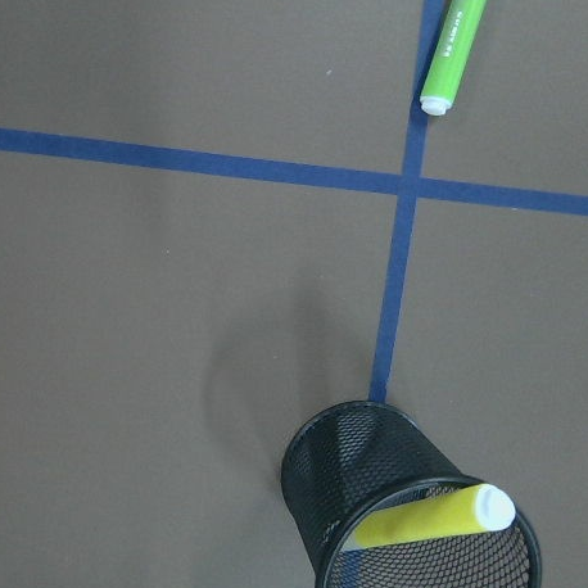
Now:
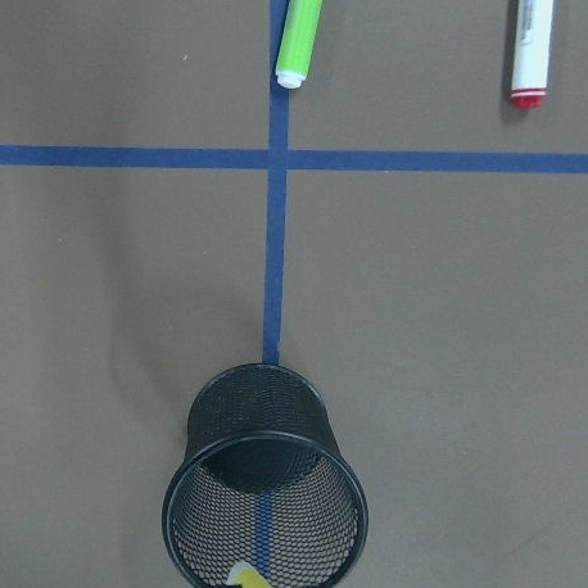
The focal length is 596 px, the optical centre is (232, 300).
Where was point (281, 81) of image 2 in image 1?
[426, 107]
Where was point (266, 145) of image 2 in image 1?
[399, 170]
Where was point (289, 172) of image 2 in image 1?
[419, 200]
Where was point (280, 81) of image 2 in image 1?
[424, 107]
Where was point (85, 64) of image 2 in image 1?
[221, 65]
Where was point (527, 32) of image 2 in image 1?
out of view
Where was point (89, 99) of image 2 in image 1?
[220, 102]
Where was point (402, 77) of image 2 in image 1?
[537, 116]
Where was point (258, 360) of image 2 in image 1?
[364, 397]
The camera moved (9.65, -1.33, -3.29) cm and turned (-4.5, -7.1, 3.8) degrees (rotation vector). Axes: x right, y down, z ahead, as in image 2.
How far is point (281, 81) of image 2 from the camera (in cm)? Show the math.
Match in image 1: (426, 107)
Lens distortion: small
Without the rotation = (426, 107) rotated by (4.5, 7.1, -3.8) degrees = (503, 26)
Parallax in x = 503 - 281 = 222 px
Pixels from centre = 503 - 232 = 271 px
Depth = (focal length * move right - pixels from centre * move ahead) / parallax = (596 * 9.65 - 271 * (-3.29)) / 222 = (5751.4 - (-891.59)) / 222 = 6642.99 / 222 = 29.9 cm
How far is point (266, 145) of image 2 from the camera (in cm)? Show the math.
Match in image 1: (399, 170)
Lens distortion: small
Without the rotation = (399, 170) rotated by (4.5, 7.1, -3.8) degrees = (475, 99)
Parallax in x = 475 - 266 = 209 px
Pixels from centre = 475 - 232 = 243 px
Depth = (focal length * move right - pixels from centre * move ahead) / parallax = (596 * 9.65 - 243 * (-3.29)) / 209 = (5751.4 - (-799.47)) / 209 = 6550.87 / 209 = 31.3 cm
